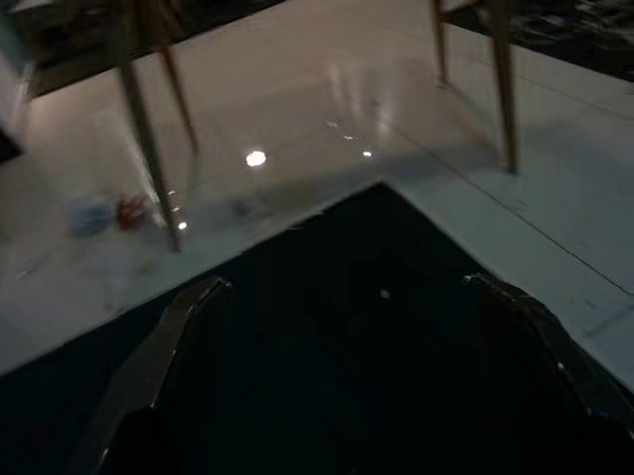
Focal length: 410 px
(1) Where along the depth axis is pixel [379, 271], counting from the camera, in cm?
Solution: 101.7 centimetres
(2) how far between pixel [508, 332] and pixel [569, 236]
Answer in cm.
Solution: 107.2 centimetres
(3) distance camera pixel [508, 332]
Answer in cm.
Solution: 8.7 centimetres
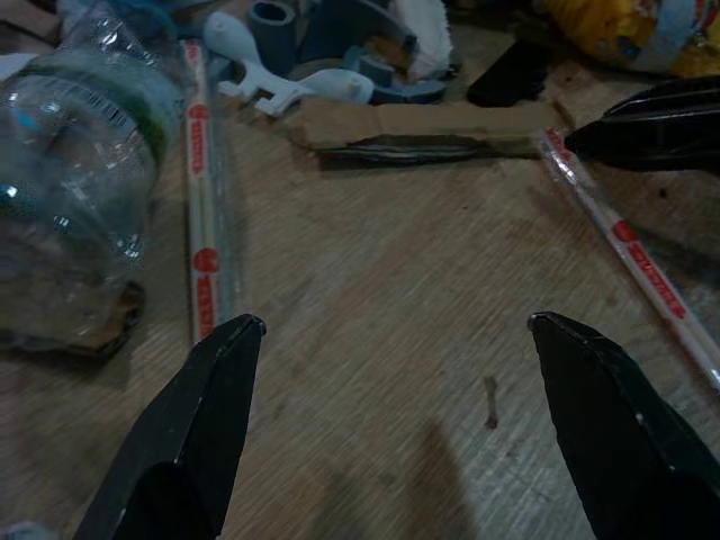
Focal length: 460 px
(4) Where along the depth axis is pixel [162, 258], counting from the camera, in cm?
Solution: 17.1 centimetres
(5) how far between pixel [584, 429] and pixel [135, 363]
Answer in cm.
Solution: 13.0 centimetres
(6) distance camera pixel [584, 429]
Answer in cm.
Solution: 8.4 centimetres
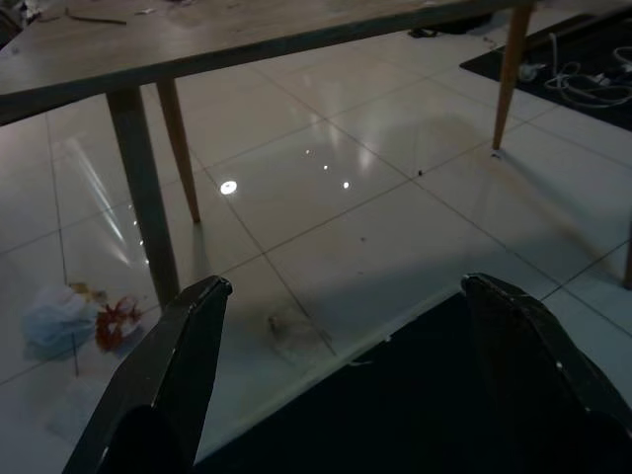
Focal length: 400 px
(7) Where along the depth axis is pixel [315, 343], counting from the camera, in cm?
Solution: 92.3 centimetres
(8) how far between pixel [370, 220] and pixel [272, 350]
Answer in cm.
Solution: 48.5 centimetres
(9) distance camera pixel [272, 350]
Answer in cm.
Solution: 92.4 centimetres
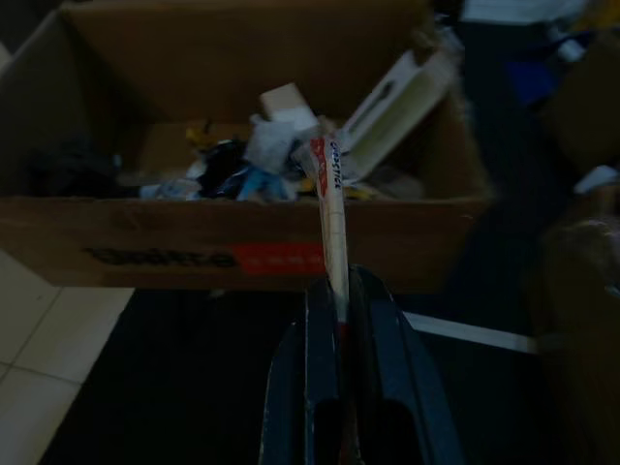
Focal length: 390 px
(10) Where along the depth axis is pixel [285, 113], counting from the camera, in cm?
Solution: 48.9 centimetres
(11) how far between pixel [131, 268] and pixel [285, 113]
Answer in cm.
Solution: 25.7 centimetres
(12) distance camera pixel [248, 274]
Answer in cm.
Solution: 36.9 centimetres
